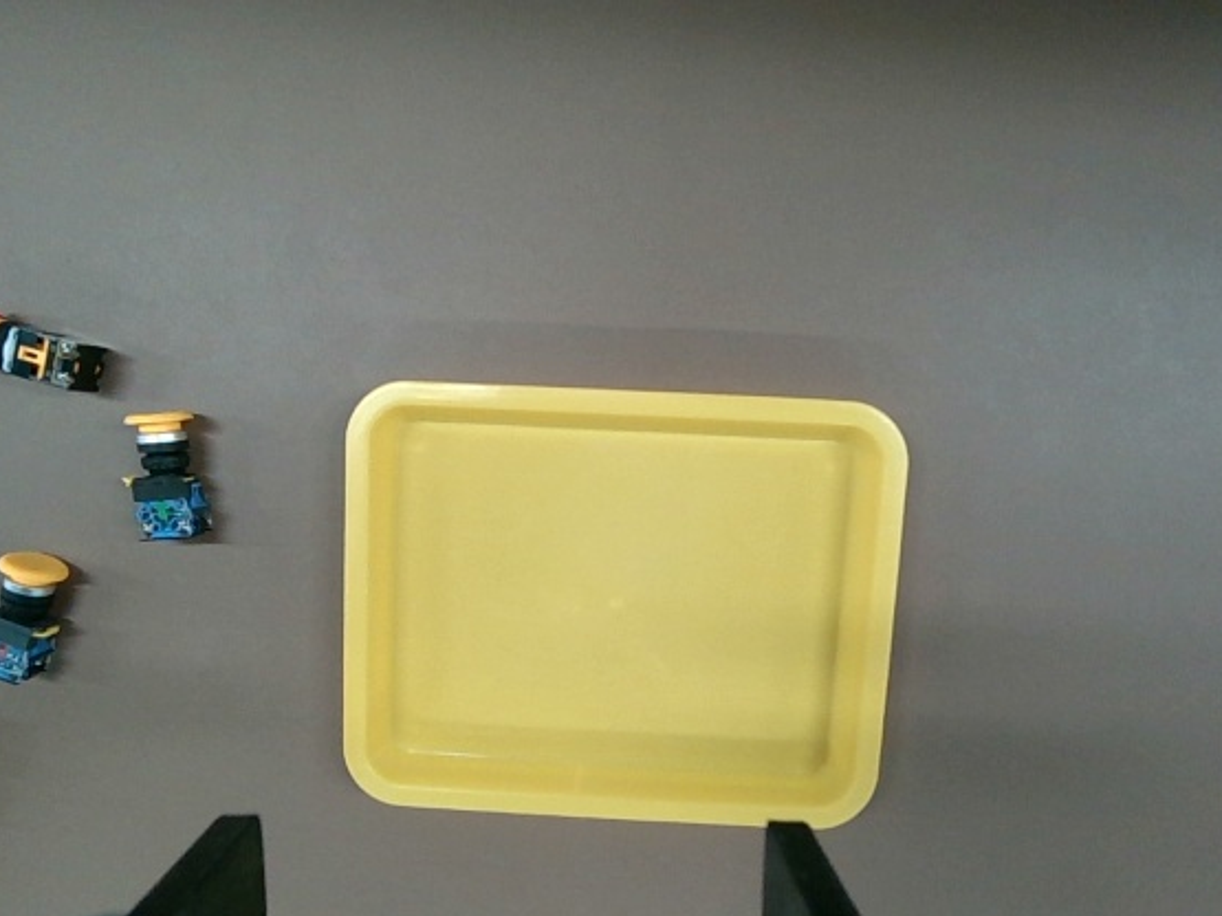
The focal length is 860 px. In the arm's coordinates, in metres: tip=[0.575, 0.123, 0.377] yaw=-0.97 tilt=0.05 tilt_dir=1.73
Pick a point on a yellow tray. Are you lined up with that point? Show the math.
Yellow tray: at (622, 595)
Going straight down, the gripper lands at: (586, 569)
Offset right in the picture: about 0.023 m
Offset up in the picture: about -0.017 m
Picture right, in the arm's axes = (cos(yaw), sin(yaw)) = (cos(-0.97), sin(-0.97)) = (0.565, -0.825)
Picture up, in the arm's axes = (-sin(yaw), cos(yaw)) = (0.825, 0.565)
Move = offset right * picture right + offset up * picture up = 0.023 * (0.565, -0.825) + (-0.017) * (0.825, 0.565) = (-0.001, -0.029) m
New position = tip + move = (0.575, 0.123) + (-0.001, -0.029) = (0.574, 0.094) m
Distance to move = sqrt((-0.001)^2 + (-0.029)^2) = 0.029 m
Lined up (within 0.02 m)? 0.029 >= 0.02, so no
